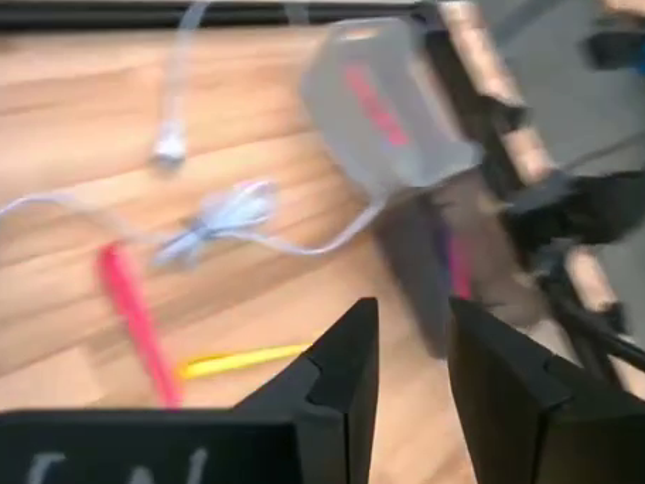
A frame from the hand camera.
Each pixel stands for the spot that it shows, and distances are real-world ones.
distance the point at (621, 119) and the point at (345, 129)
The direct distance between the point at (621, 119) and the point at (345, 129) works out to 3408 mm.
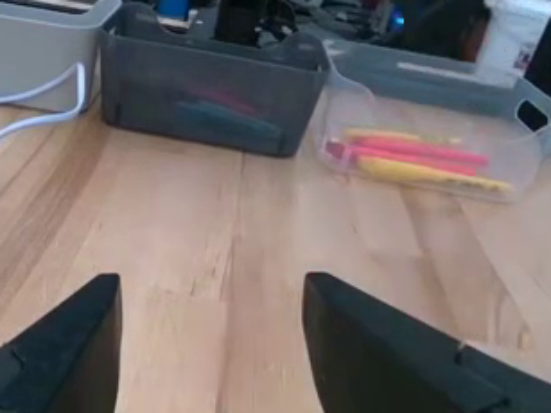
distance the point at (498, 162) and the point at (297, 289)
The direct distance between the point at (498, 162) and the point at (297, 289) works out to 262 mm.
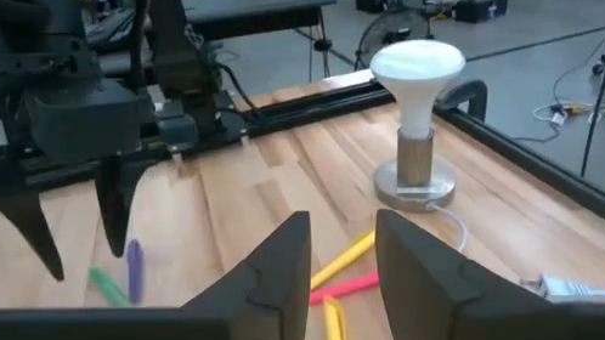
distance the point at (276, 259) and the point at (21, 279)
The direct distance between the point at (276, 259) and the point at (21, 279) works out to 475 mm.
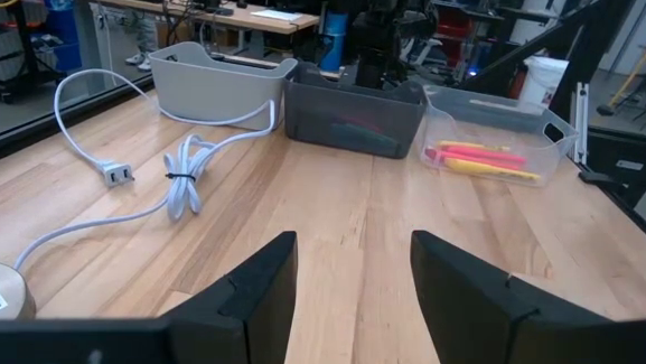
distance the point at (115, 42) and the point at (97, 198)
The direct distance between the point at (115, 42) and the point at (97, 198) works out to 3714 mm.
